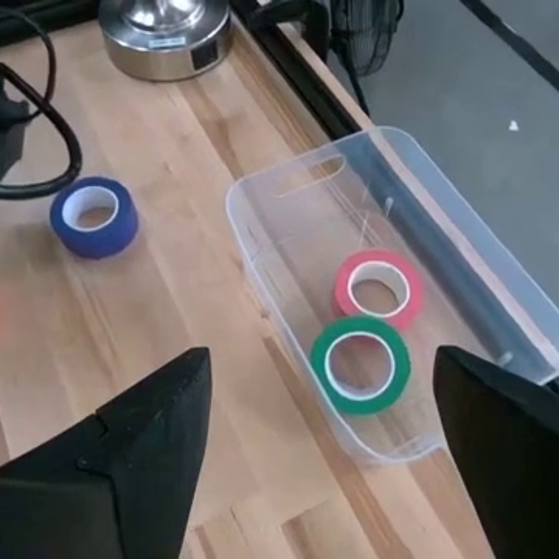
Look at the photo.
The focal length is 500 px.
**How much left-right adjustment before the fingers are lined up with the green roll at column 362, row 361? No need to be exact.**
It comes to 4 cm right.

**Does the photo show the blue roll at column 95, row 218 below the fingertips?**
No.

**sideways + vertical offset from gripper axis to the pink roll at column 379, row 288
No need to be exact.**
It's 6 cm right and 8 cm down.

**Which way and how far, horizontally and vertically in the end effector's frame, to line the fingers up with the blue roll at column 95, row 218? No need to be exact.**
You'd move 16 cm left and 4 cm down.

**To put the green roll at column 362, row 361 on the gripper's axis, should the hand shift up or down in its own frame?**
It's down.

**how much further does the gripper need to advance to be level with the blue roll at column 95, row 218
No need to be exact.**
About 30 cm, forward only.

